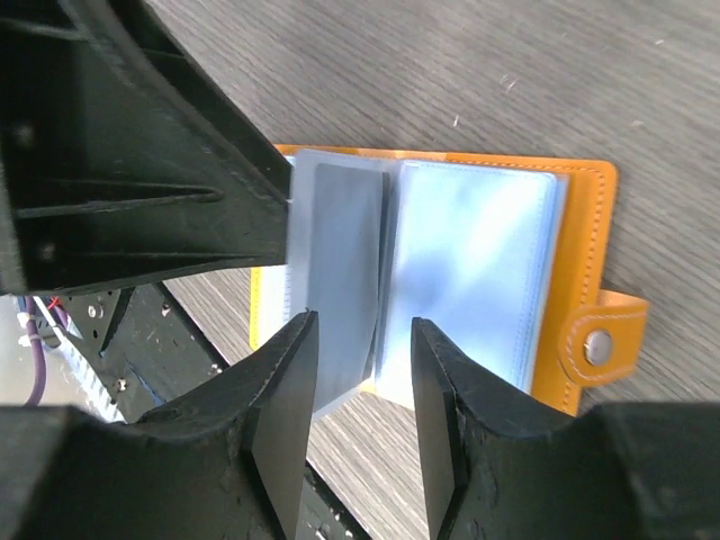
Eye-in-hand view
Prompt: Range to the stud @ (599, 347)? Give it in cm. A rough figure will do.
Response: approx. 13 cm

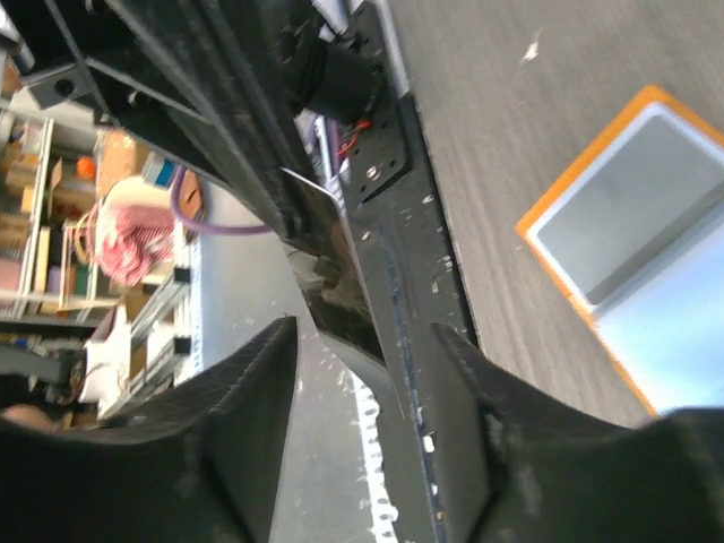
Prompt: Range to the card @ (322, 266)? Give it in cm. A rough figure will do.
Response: approx. 14 cm

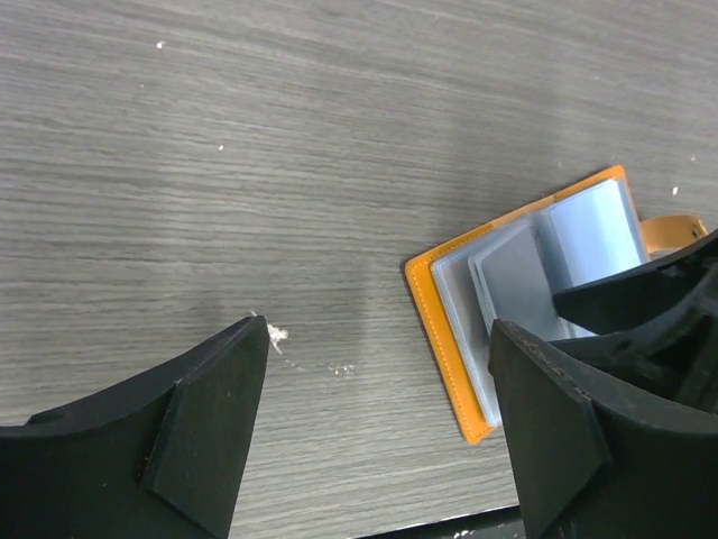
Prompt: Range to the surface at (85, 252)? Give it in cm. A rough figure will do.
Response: approx. 19 cm

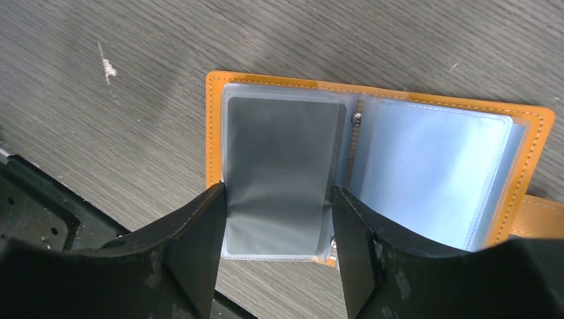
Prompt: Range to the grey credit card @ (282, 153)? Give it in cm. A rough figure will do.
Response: approx. 14 cm

